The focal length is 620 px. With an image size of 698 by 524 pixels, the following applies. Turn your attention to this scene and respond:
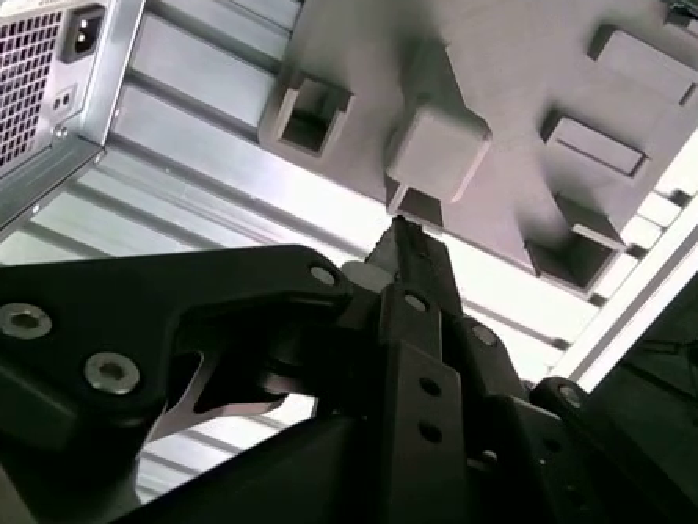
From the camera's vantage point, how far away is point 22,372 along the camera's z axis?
0.230ft

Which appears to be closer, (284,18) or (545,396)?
(545,396)

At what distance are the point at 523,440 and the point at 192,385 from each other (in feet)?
0.178

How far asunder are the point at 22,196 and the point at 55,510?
9.96 inches

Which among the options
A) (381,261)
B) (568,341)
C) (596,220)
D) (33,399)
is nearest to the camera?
(33,399)

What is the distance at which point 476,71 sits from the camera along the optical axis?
1.080ft

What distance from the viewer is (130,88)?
351 mm

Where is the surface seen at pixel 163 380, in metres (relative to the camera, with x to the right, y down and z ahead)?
(-0.023, 0.015, 0.077)

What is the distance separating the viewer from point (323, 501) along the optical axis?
7.3cm

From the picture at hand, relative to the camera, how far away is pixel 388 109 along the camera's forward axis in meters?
0.342

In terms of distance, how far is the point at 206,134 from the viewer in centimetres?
36.1

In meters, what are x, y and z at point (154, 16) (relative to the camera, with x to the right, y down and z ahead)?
(-0.101, -0.128, 0.333)

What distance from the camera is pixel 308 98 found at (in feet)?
1.090

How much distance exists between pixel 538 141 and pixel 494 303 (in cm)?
11.1

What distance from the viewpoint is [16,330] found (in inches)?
2.95

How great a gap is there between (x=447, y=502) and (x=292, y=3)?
304 mm

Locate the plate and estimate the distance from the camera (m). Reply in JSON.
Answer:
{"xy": [524, 68], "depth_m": 0.326}

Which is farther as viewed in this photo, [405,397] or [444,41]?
[444,41]
